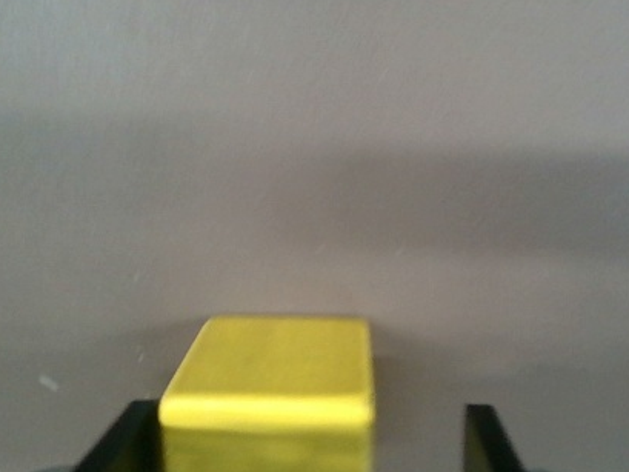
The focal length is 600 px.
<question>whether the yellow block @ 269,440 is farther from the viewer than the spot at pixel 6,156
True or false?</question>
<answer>false</answer>
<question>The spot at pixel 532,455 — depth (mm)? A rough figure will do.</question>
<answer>around 191 mm</answer>
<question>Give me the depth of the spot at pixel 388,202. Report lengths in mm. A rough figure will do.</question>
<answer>around 172 mm</answer>
